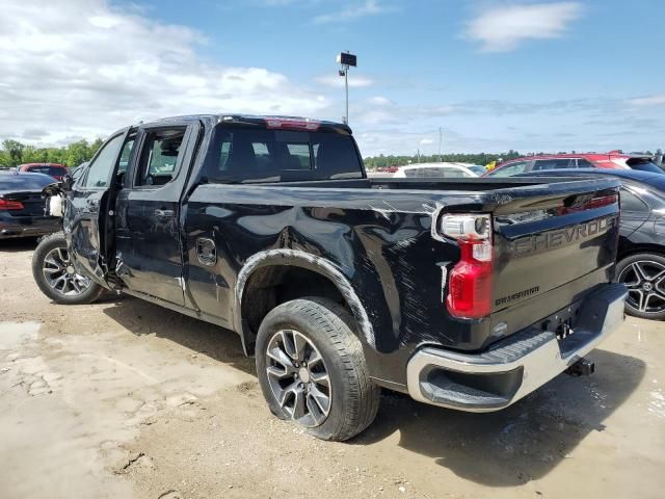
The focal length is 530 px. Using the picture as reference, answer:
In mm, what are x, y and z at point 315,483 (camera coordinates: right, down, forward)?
(-90, 1225, 2775)

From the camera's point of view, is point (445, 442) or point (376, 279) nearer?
point (376, 279)

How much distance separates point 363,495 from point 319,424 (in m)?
0.55

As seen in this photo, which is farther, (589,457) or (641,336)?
(641,336)

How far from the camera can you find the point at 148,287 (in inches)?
175

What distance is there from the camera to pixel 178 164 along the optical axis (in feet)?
13.2

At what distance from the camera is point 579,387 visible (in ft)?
12.9

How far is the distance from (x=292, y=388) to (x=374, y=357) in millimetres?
752

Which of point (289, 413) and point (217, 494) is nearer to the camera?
point (217, 494)

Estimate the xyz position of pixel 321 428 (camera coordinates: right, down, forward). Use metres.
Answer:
(-0.06, 1.05, 3.12)

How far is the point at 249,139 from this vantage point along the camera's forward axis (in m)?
4.19

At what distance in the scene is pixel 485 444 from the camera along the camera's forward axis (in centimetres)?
317

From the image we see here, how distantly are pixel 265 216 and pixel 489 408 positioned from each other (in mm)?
1681

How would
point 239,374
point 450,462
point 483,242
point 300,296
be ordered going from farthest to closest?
point 239,374, point 300,296, point 450,462, point 483,242

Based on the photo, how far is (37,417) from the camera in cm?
349

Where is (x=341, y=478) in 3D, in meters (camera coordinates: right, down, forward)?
(0.05, 1.22, 2.82)

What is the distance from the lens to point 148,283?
14.5ft

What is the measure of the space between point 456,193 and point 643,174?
14.6ft

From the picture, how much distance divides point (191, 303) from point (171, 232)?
1.81 ft

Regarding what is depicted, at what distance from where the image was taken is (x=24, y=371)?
4.26 metres

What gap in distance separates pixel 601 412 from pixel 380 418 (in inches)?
58.6

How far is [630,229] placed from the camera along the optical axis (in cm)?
539

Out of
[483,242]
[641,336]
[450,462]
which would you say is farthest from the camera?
[641,336]
